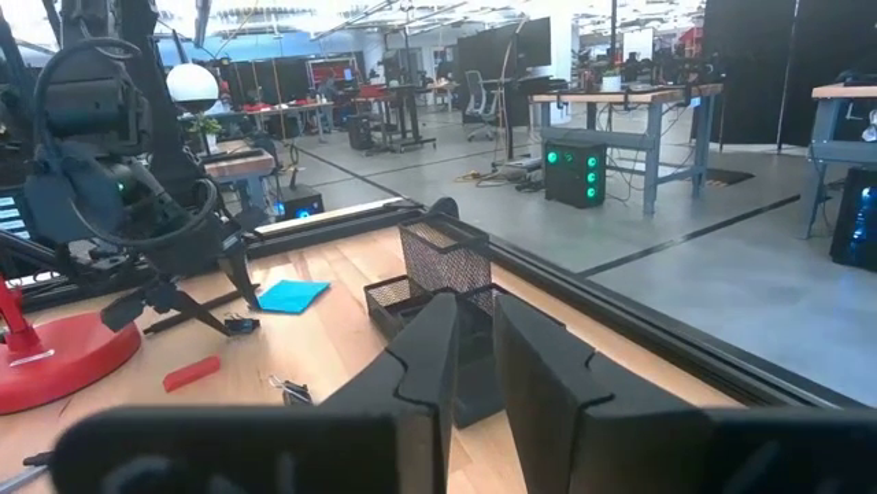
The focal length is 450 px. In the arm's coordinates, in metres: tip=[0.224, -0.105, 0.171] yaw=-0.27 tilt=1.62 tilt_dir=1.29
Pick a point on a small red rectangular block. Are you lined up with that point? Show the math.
Small red rectangular block: pixel (187, 375)
Where the gripper would land if lowered straight down: below the image
Gap right in the image ≈ -0.267 m
Gap up in the image ≈ 0.265 m
Image right, in the arm's axes = (cos(yaw), sin(yaw)) = (cos(-0.27), sin(-0.27)) = (0.964, -0.267)
Image up, in the arm's axes = (-sin(yaw), cos(yaw)) = (0.267, 0.964)
Move = gap right × image right + gap up × image up = -0.267 × (0.964, -0.267) + 0.265 × (0.267, 0.964) = (-0.187, 0.327) m
New position = tip + move = (0.224, -0.105) + (-0.187, 0.327) = (0.037, 0.222) m
Length of the move = √((-0.187)² + 0.327²) = 0.377 m
Lined up (within 0.02 m)? 0.377 ≥ 0.02, so no
